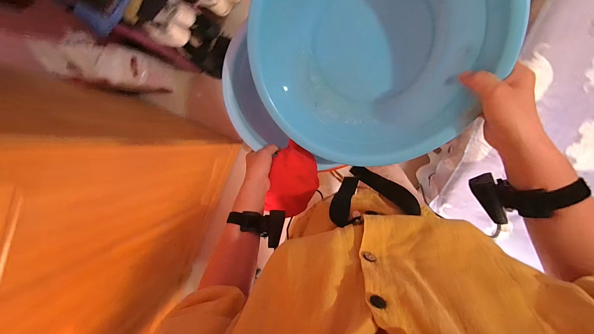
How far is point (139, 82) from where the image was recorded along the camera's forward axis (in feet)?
3.649

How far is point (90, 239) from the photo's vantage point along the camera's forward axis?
656mm

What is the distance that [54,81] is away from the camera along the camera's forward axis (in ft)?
2.774

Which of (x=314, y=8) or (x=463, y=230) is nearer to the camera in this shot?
(x=463, y=230)

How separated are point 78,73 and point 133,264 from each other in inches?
29.21

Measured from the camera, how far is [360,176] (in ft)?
2.083

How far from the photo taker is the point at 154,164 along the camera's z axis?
85.2cm

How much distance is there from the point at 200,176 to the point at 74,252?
0.520m

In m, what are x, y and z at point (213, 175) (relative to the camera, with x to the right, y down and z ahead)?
(-0.395, 0.042, 1.175)

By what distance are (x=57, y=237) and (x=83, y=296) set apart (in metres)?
0.256

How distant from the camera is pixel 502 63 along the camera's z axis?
0.308m

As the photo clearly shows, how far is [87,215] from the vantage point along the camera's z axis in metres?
0.624

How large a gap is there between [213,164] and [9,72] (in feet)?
2.193

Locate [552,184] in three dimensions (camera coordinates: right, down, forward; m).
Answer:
(0.290, 0.020, 0.284)

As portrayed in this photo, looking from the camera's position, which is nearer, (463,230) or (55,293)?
(463,230)

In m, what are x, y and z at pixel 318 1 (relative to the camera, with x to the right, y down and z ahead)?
(0.037, -0.283, 0.427)

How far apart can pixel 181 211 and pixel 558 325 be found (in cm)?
111.0

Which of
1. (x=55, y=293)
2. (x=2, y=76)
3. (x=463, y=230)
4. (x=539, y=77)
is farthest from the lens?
(x=539, y=77)

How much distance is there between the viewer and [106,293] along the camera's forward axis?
30.22 inches

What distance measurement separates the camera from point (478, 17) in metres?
0.329

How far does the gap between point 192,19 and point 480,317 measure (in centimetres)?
120.9

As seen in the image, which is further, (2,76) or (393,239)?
(2,76)

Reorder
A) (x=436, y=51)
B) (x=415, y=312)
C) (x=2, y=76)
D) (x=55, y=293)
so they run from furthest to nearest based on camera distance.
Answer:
(x=2, y=76)
(x=55, y=293)
(x=436, y=51)
(x=415, y=312)
